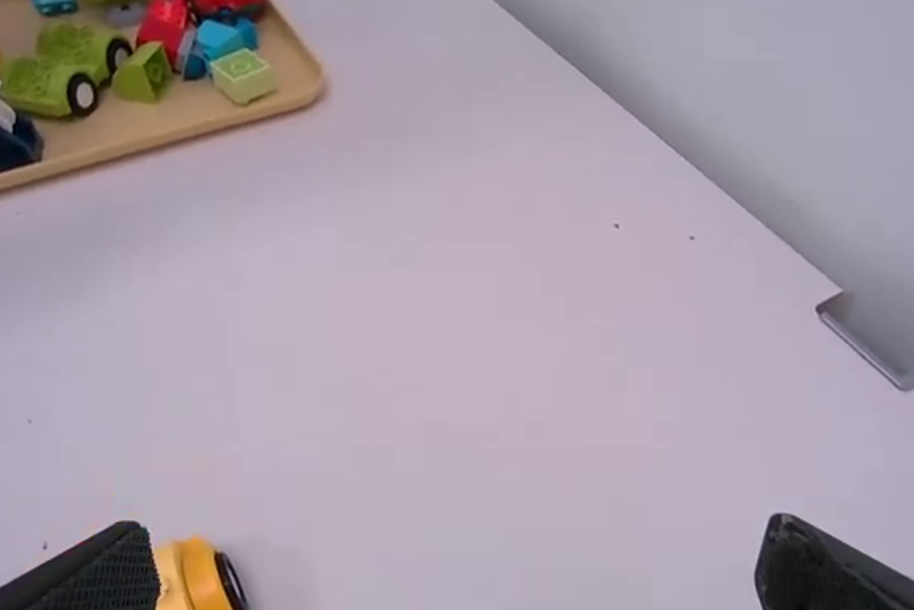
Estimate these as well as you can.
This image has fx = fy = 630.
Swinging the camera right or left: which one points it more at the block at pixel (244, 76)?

left

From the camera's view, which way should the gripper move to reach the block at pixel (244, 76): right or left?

left

